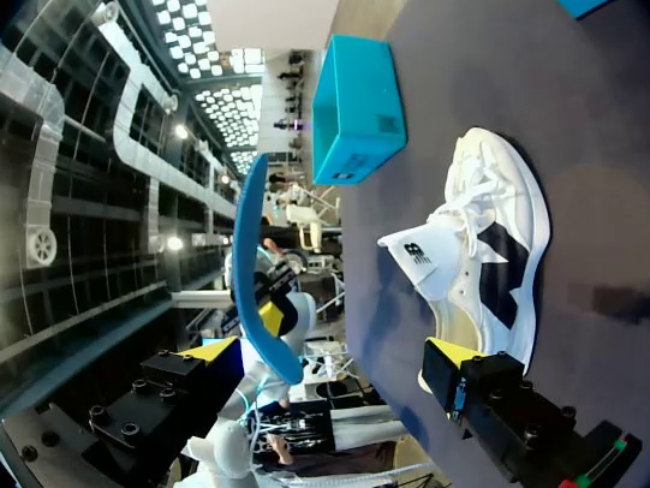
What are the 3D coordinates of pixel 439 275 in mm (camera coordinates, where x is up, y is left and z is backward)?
(-26, -93, -191)

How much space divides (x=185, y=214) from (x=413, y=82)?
767.3 centimetres

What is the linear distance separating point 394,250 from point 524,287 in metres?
0.146

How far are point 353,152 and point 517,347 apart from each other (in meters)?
0.472

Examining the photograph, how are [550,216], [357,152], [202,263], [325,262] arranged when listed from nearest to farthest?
[550,216] < [357,152] < [325,262] < [202,263]

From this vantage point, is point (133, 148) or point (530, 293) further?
point (133, 148)

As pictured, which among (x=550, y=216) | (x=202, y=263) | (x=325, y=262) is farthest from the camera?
(x=202, y=263)

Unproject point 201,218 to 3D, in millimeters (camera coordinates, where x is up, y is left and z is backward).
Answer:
(831, 3921, -7315)

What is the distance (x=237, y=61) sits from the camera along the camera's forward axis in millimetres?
5112

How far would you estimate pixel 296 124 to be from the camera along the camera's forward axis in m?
6.597

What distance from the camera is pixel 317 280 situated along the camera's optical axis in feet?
9.124

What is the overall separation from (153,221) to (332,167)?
6.028 m

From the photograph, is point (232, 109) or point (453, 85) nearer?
point (453, 85)

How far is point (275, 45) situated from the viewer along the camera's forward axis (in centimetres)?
427.0

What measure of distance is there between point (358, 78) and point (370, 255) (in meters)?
0.471

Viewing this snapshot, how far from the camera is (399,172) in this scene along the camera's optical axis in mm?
510

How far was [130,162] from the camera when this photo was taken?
12.431 feet

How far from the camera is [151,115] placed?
14.696 feet

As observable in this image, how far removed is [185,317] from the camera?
19.998 ft

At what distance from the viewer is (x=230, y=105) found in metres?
6.319

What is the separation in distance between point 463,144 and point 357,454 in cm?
305.4

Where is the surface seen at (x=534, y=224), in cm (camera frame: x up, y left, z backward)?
(2.0, -19.5, -17.7)
